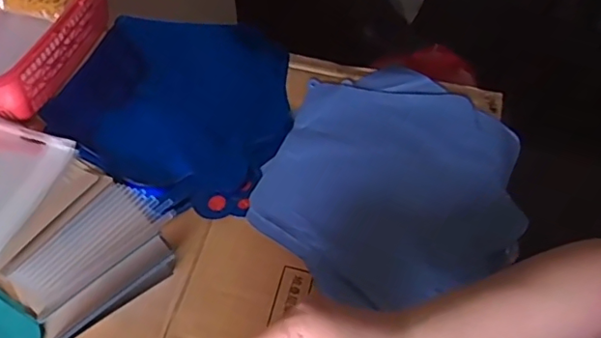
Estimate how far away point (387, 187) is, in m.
0.518
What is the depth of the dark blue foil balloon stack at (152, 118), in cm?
57.5
